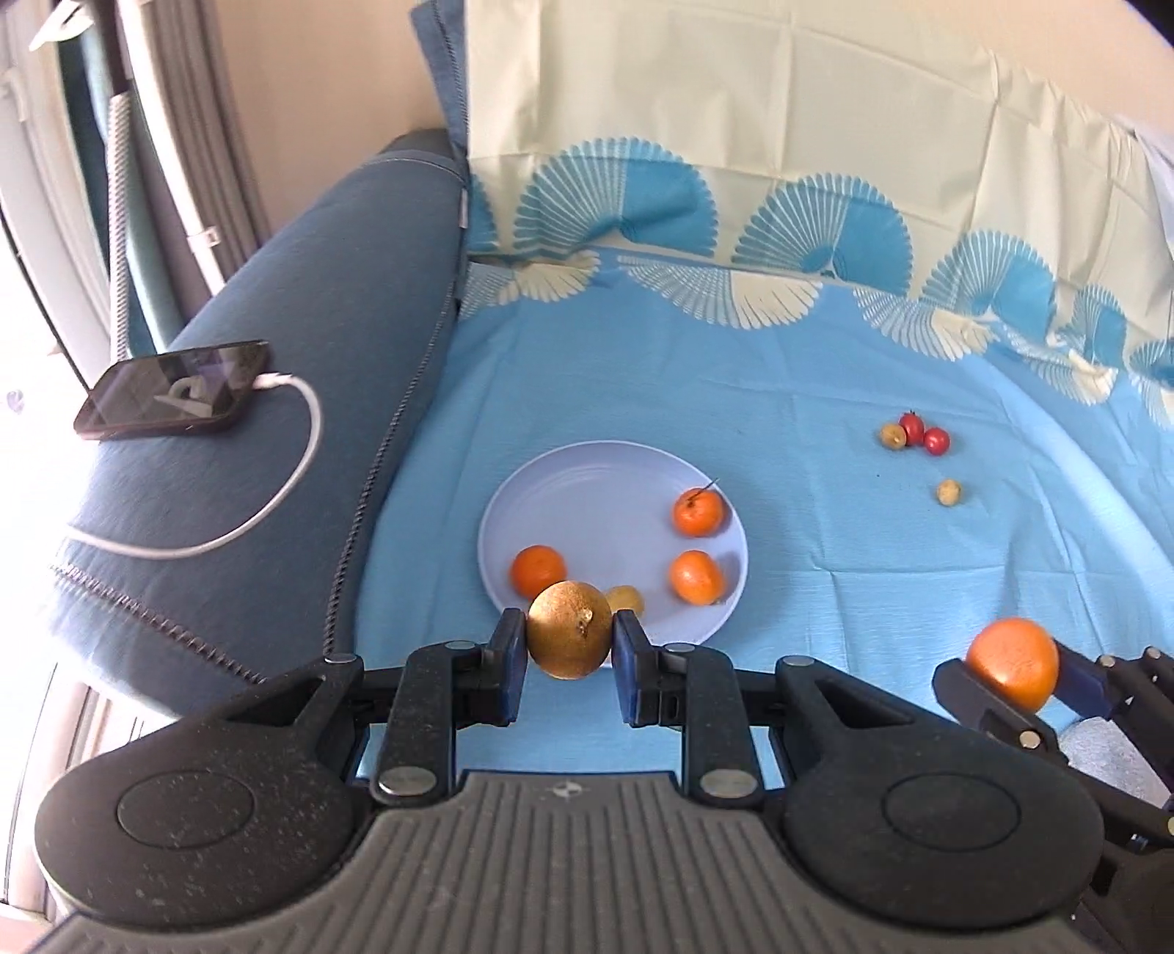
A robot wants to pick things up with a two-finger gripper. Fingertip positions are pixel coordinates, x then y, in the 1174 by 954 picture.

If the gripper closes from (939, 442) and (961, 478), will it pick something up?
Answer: No

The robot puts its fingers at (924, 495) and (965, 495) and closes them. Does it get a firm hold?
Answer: Yes

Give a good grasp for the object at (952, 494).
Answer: [[929, 481], [961, 510]]

